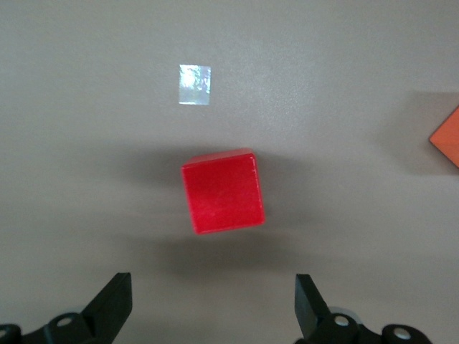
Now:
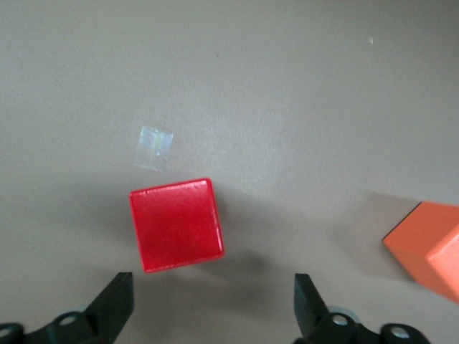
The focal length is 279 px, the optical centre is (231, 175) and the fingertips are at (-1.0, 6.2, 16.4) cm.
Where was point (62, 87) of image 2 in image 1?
[97, 39]
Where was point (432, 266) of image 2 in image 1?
out of view
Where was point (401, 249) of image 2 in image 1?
[449, 146]
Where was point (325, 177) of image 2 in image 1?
[366, 84]
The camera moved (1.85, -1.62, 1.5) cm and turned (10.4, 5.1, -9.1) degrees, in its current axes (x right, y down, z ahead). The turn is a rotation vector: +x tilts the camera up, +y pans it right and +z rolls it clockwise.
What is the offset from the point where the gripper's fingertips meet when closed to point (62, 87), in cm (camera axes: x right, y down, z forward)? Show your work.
Match in image 1: (97, 39)
Lens distortion: small
Corrected for the turn = (97, 39) rotated by (-10.4, -5.1, 9.1) degrees = (96, 73)
Parallax in x = 96 - 62 = 34 px
Pixels from centre = 96 - 231 = -135 px
Depth = (focal length * move right - pixels from centre * move ahead) / parallax = (279 * 1.85 - (-135) * 1.5) / 34 = (516.15 - (-202.5)) / 34 = 718.65 / 34 = 21.1 cm
Right of the camera: about -13.0 cm
Down from the camera: about -6.8 cm
From the fingertips = (right, down, depth) - fingertips = (-13.0, -6.8, 21.1) - (-1.0, 6.2, 16.4) = (-12.0, -13.0, 4.7) cm
Between the fingers? no
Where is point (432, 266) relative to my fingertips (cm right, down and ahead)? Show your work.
Match in image 1: out of view, so can't triangulate
Estimated depth: about 18.1 cm
Right of the camera: about 13.2 cm
Down from the camera: about 6.0 cm
From the fingertips = (right, down, depth) - fingertips = (13.2, 6.0, 18.1) - (-1.0, 6.2, 16.4) = (14.2, -0.2, 1.7) cm
Between the fingers? no
